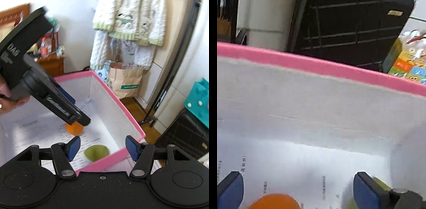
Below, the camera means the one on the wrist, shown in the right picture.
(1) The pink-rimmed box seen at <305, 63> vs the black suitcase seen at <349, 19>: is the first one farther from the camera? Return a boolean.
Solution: false
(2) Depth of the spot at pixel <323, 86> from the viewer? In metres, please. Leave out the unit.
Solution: 0.194
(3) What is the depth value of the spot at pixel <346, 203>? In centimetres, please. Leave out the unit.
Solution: 23.9
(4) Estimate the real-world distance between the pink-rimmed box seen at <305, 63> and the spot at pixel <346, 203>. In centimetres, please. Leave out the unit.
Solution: 13.3
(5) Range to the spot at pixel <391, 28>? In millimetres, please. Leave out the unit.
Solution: 871
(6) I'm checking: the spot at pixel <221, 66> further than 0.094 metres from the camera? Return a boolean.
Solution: true
